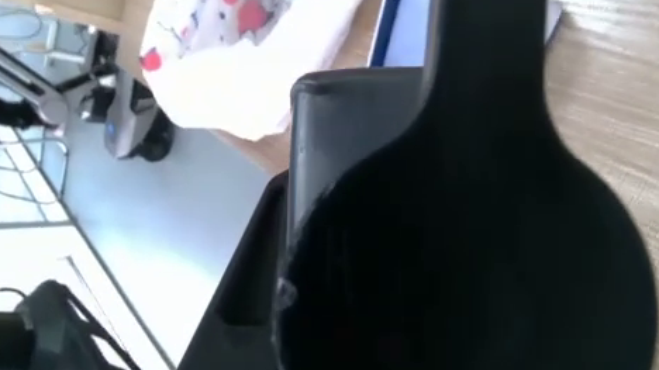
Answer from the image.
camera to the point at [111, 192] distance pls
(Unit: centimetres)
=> 242.5 cm
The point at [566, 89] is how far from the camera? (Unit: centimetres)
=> 27.6 cm
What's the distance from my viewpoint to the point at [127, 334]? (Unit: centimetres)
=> 218.4 cm
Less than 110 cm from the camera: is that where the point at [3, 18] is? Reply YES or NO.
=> NO
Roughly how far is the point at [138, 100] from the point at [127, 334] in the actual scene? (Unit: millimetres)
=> 1134 mm
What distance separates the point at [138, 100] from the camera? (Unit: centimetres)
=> 182.6 cm
